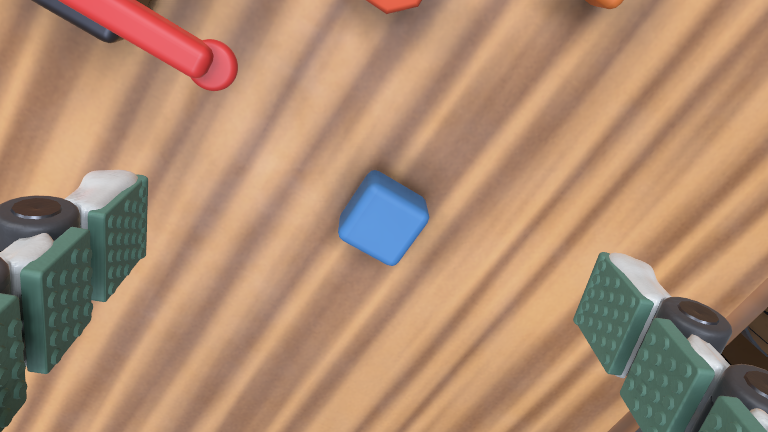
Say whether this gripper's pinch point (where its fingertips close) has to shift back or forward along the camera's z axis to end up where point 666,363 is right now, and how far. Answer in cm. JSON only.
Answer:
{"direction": "back", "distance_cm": 3.3}

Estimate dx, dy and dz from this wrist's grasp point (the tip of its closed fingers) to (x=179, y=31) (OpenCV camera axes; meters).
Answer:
(-0.098, -0.100, 0.128)

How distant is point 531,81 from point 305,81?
7.27 inches

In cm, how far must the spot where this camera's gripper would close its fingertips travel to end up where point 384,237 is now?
32.3

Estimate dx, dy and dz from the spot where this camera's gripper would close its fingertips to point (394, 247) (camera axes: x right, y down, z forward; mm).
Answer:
(11, 17, 327)

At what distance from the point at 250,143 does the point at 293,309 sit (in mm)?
169

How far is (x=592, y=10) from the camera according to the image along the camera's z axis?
444mm

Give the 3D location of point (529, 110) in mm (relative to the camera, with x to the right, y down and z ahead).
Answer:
(122, -88, 475)

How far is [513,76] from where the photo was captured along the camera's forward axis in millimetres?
463

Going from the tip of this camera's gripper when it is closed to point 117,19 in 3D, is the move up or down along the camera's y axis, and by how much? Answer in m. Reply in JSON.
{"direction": "up", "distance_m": 0.103}

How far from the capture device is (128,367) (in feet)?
1.884

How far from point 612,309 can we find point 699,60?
1.340ft

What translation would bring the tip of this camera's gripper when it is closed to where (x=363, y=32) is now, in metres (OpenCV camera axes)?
(-0.014, -0.153, 0.297)

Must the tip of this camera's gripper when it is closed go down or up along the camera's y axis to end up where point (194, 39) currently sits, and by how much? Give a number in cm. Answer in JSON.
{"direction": "up", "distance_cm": 9.6}

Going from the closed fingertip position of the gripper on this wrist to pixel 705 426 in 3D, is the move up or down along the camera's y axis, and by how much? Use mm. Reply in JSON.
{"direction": "down", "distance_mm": 29}

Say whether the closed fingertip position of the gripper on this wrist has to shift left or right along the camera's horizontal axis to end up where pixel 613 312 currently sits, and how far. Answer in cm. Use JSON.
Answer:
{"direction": "right", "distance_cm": 5.8}

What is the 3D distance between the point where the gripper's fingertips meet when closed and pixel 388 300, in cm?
40.7

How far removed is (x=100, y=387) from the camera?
0.584 meters

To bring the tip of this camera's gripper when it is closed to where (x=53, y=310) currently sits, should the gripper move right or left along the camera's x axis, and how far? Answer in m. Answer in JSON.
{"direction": "left", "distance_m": 0.057}

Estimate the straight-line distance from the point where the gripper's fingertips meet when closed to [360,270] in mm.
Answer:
388
